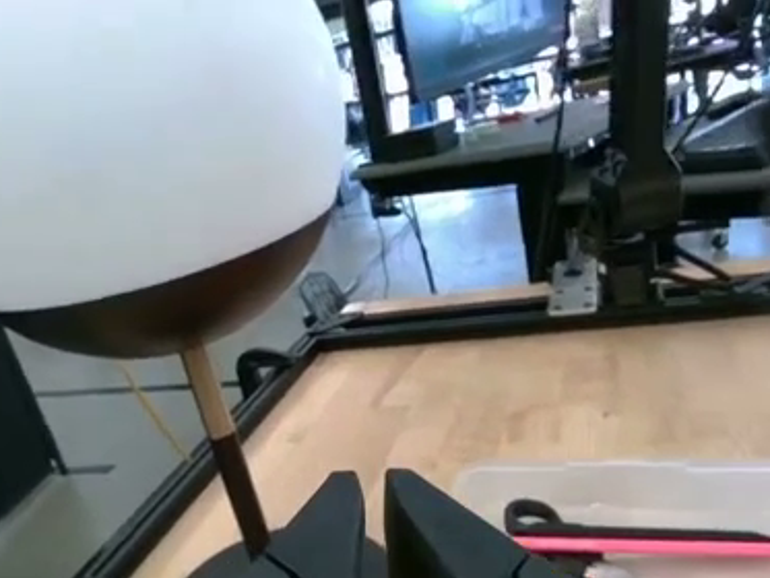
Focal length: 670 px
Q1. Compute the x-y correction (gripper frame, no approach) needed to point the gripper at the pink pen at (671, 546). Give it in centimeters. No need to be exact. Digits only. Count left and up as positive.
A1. -20, -17

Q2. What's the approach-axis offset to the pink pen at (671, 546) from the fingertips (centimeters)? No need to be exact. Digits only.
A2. 23

